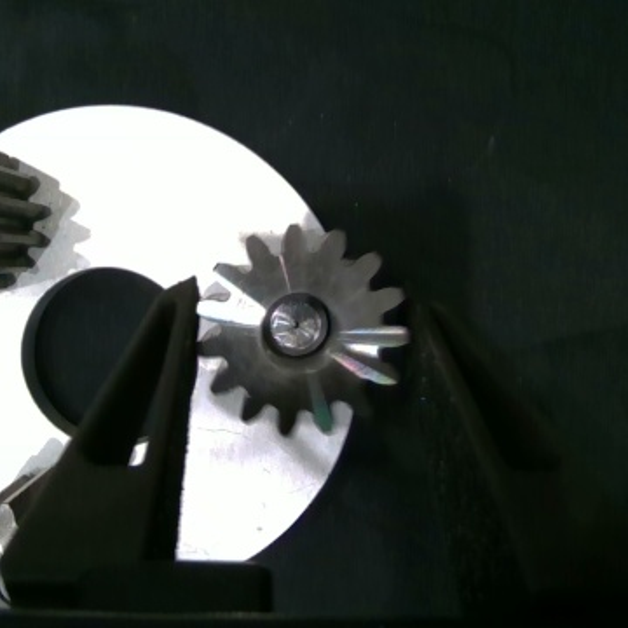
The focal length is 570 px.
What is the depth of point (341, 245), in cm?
12.2
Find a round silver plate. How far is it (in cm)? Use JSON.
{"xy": [171, 191], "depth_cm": 15.4}
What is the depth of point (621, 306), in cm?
15.2
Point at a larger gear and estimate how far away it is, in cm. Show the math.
Pixel: (299, 339)
Endpoints: (218, 328), (405, 328)
Apparent size = 405 − 218 = 187 px
True size ≈ 4.0 cm
Distance from the camera = focal length × true size ÷ apparent size = 570 × 4.0 ÷ 187 = 12.2 cm
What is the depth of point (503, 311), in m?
0.154
